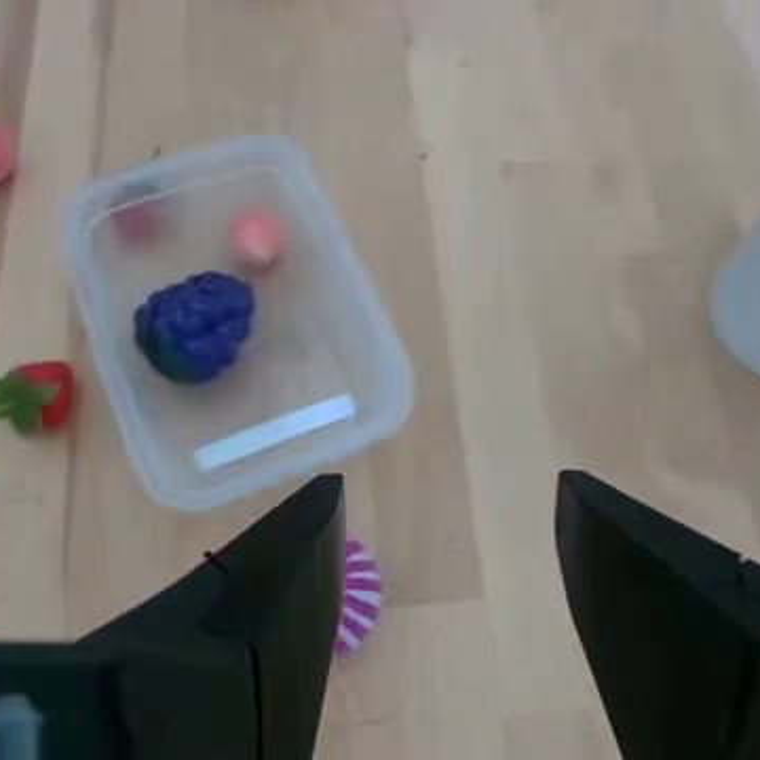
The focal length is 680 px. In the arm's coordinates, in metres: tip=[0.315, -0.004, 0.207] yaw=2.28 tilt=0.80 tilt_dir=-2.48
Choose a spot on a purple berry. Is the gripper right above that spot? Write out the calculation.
Purple berry: at (195, 324)
Spot straight below the gripper: (383, 628)
Error right in the image ≈ -0.088 m
Error up in the image ≈ 0.123 m
Image right, in the arm's axes = (cos(yaw), sin(yaw)) = (cos(2.28), sin(2.28)) = (-0.651, 0.759)
Image up, in the arm's axes = (-sin(yaw), cos(yaw)) = (-0.759, -0.651)
Move = error right · image right + error up · image up = -0.088 · (-0.651, 0.759) + 0.123 · (-0.759, -0.651) = (-0.036, -0.147) m
Target = tip + move = (0.315, -0.004) + (-0.036, -0.147) = (0.279, -0.151) m
Distance to move = √((-0.036)² + (-0.147)²) = 0.151 m
Lined up (within 0.02 m)? 0.151 ≥ 0.02, so no
